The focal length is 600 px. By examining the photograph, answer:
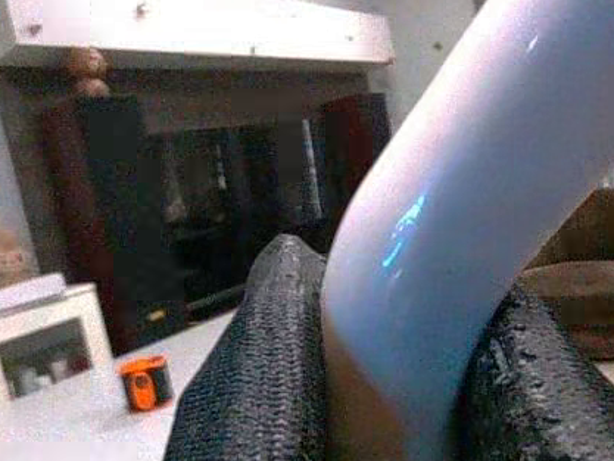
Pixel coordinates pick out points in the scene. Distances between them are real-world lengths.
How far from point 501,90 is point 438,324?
2.7 centimetres

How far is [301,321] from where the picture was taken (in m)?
0.072

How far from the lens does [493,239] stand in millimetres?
68

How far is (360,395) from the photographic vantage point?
0.072 metres

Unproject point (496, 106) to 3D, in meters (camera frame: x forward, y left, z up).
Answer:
(0.066, -0.021, 0.014)

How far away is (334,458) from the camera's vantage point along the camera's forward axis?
7.6 cm

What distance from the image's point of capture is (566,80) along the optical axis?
6.4cm

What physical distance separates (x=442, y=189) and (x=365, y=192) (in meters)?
0.011

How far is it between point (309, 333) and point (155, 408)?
96.5cm

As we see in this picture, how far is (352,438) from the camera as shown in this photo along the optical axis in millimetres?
74

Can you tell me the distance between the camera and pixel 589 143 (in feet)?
0.219

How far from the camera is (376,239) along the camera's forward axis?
7.1 cm

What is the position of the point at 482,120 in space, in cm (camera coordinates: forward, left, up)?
(6.7, -2.0, 1.2)

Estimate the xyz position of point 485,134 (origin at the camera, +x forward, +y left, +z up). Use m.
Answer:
(0.067, -0.020, 0.011)

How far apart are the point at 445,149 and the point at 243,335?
0.031m

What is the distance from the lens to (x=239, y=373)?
6.3 cm
